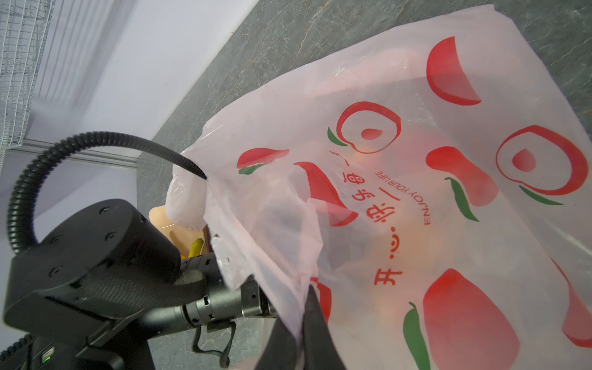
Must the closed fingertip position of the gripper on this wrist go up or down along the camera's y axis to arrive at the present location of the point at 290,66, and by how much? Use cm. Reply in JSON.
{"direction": "up", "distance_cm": 23.4}

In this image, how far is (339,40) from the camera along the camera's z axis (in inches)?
12.17

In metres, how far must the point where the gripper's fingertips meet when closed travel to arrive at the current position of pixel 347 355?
0.051

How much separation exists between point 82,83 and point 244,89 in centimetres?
44.3

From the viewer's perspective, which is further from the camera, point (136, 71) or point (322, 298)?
point (136, 71)

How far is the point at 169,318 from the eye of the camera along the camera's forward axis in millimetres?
161

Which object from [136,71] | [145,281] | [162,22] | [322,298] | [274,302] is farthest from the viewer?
[136,71]

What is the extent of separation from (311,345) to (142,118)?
809 millimetres

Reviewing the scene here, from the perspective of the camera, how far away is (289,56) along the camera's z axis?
0.367m

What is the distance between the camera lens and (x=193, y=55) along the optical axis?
20.88 inches

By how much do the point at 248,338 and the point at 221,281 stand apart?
0.257 m

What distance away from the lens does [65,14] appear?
1.338 ft

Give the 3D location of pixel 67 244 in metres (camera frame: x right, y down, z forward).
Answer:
(-0.149, 0.039, 0.133)

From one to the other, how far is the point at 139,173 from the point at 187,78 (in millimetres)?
403

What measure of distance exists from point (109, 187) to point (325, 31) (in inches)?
33.96

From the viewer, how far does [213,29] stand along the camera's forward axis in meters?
0.492

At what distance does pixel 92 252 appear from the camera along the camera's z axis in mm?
125

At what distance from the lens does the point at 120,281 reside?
12.6 cm

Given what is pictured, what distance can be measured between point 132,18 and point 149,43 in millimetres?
49

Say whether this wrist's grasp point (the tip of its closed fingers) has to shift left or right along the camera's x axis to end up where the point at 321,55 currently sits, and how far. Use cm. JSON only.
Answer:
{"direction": "right", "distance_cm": 3.6}

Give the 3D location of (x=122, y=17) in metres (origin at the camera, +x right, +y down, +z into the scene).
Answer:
(-0.370, -0.316, 0.434)

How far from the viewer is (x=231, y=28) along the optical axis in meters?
0.489

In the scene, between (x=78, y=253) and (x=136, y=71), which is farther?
(x=136, y=71)

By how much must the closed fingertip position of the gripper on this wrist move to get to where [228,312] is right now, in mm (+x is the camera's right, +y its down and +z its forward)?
(-53, 46, 66)

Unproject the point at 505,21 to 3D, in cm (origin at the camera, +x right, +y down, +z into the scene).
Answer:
(19.8, -14.2, 19.9)

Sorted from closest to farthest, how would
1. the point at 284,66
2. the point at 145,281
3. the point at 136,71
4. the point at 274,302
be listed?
the point at 274,302, the point at 145,281, the point at 284,66, the point at 136,71
